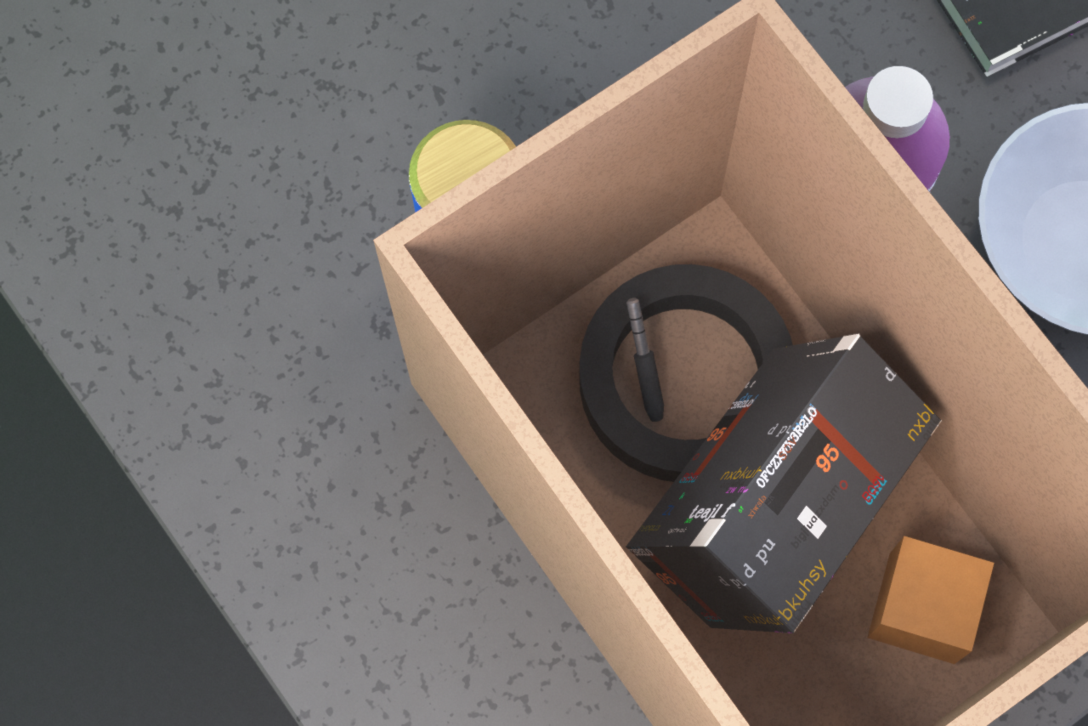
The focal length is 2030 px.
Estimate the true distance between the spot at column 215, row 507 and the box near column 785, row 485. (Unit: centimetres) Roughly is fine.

30 centimetres

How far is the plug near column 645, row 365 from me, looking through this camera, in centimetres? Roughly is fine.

102 centimetres

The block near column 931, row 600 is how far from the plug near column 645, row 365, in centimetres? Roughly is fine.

18 centimetres

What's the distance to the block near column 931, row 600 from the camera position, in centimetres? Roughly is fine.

96 centimetres

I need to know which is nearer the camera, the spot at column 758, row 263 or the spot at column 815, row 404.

The spot at column 815, row 404

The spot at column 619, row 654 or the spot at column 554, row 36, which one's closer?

The spot at column 619, row 654

